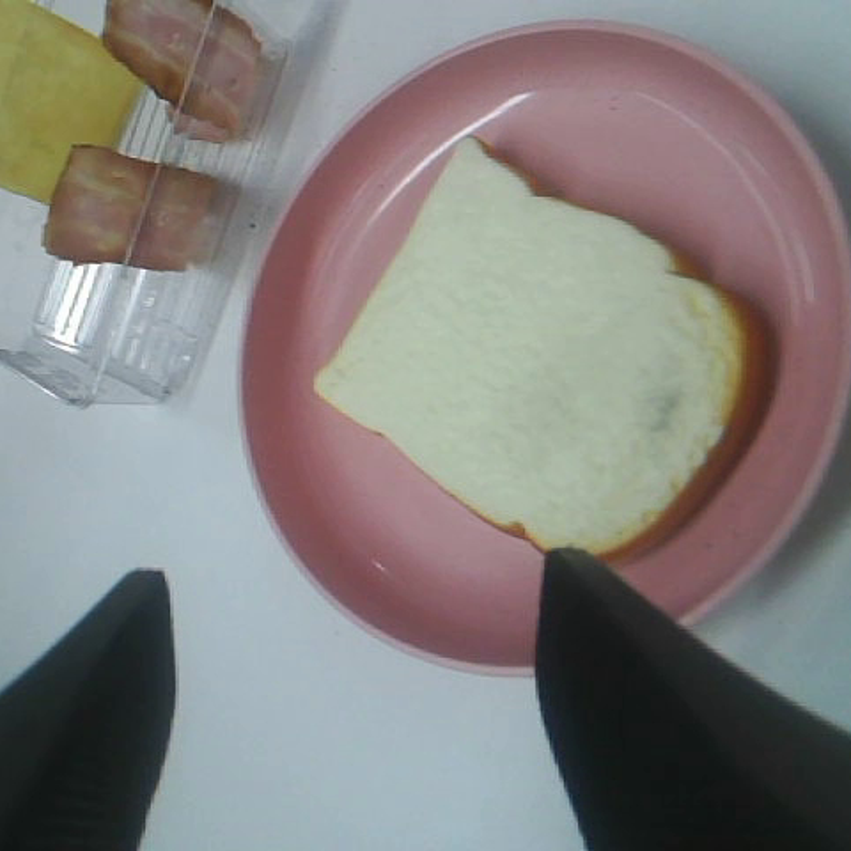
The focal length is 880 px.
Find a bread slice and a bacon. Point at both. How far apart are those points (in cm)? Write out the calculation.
Bread slice: pixel (534, 350), depth ≈ 27.6 cm
Bacon: pixel (103, 185), depth ≈ 33.7 cm
Difference across the image ≈ 16.4 cm
Depth difference = 33.7 - 27.6 = 6.1 cm
Distance = sqrt(difference across the image^2 + depth difference^2) = sqrt(16.4^2 + 6.1^2) = 17.5 cm
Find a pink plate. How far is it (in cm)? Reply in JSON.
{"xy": [628, 119], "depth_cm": 28.5}
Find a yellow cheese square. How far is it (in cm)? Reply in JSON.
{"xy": [41, 89], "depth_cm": 43.5}
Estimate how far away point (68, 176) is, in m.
0.319
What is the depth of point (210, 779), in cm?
36.3
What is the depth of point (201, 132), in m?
0.389
